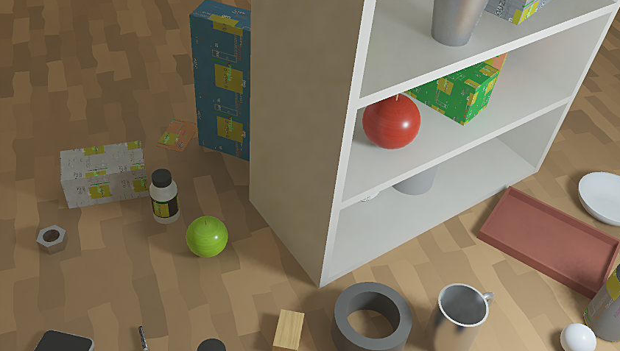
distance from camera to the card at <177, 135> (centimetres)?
Around 112.6 centimetres.
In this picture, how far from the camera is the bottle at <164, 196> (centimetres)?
Around 92.8 centimetres.
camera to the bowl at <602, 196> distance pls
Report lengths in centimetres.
Around 109.4 centimetres.
